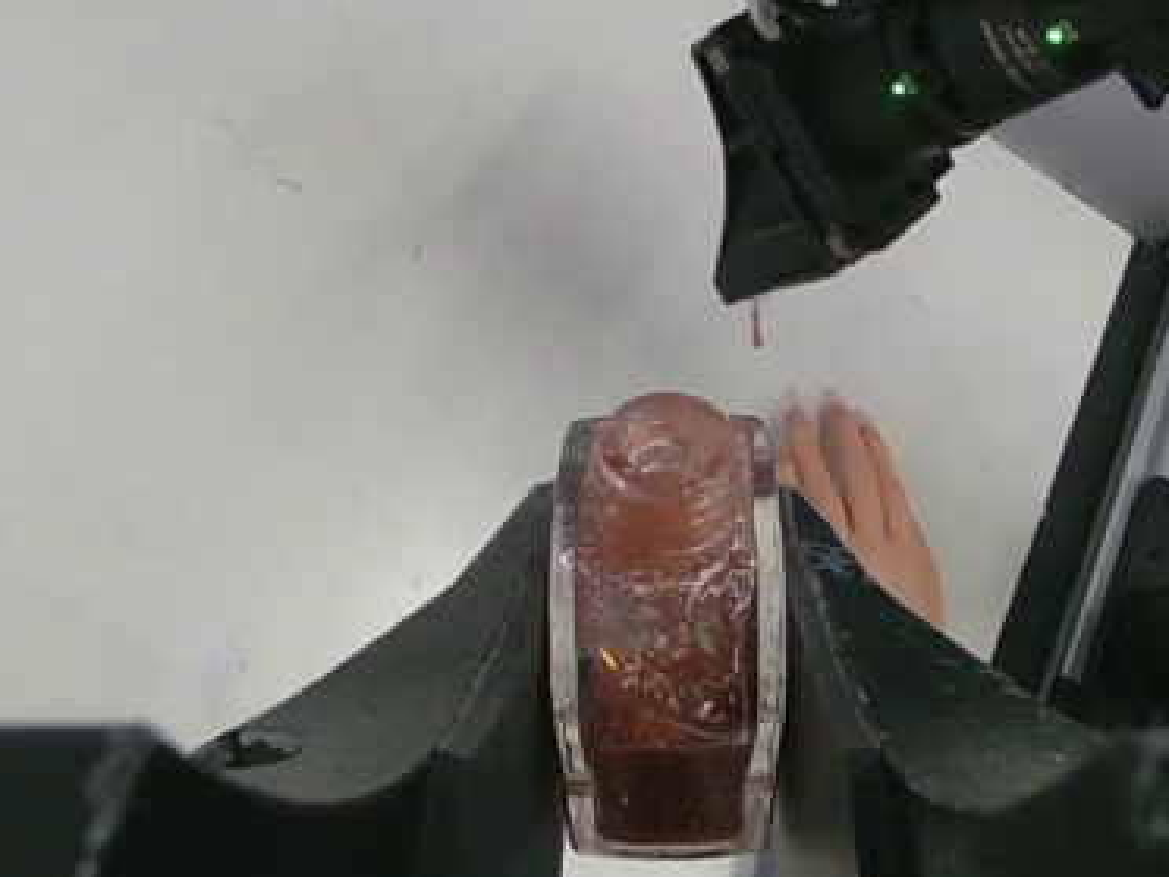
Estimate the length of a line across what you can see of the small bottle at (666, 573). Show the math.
Actual size ≈ 4.6 cm
Endpoints: (666, 394), (666, 856)
Size in the image = 856 - 394 = 462 px
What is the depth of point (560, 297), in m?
0.61
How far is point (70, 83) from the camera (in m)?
0.56
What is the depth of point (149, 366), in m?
0.52
